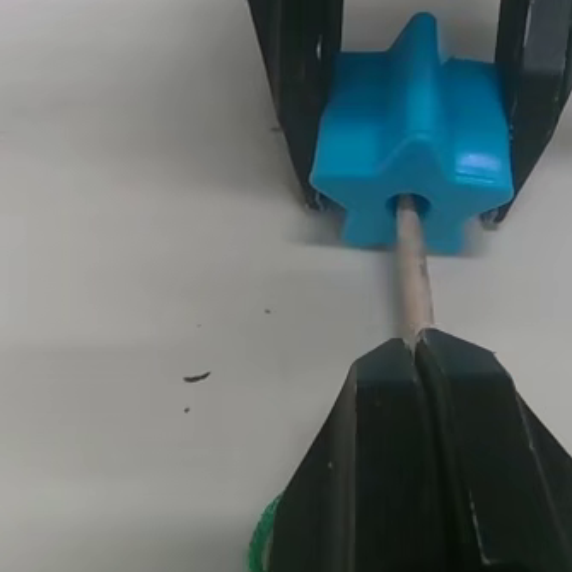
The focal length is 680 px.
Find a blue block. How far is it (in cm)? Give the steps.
Position in the image: (410, 132)
Opposite edges: (319, 122), (510, 140)
Size in pixels = sqrt((510 - 319)**2 + (140 - 122)**2) = 192 px
Real size ~ 3.3 cm
Distance from the camera = focal length * real size / size in pixels = 680 * 3.3 / 192 = 11.7 cm
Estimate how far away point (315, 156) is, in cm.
12.1
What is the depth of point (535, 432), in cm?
7.2
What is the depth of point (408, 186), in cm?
11.4
